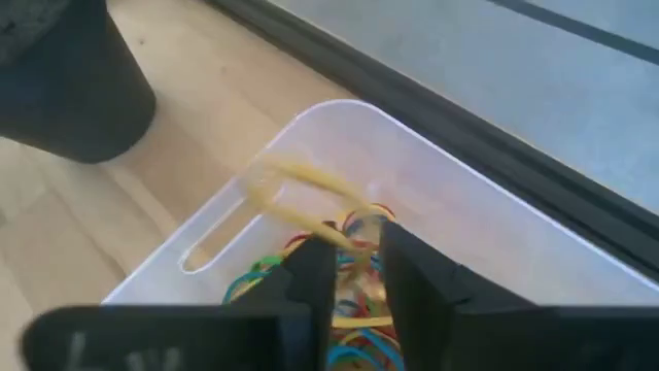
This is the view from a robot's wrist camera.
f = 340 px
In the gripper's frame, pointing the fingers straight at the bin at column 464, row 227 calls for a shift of 0.066 m to the right and 0.033 m down.
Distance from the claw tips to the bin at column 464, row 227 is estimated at 0.101 m.
